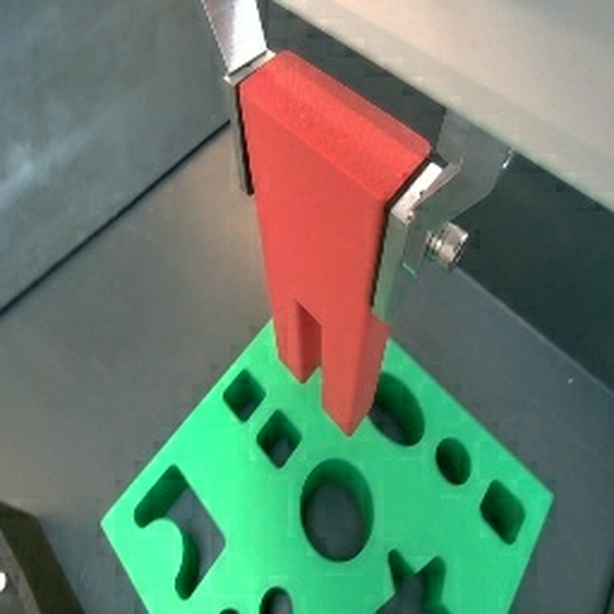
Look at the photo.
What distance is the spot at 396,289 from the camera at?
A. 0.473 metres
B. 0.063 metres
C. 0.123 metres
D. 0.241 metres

C.

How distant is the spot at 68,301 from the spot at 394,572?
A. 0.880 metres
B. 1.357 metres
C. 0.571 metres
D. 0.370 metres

D.

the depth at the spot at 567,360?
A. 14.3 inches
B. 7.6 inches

A.

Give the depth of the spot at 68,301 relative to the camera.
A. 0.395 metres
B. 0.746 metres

A.

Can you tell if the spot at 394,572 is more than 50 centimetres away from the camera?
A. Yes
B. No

B.

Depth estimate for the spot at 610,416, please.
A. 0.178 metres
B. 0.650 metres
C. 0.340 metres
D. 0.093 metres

C.

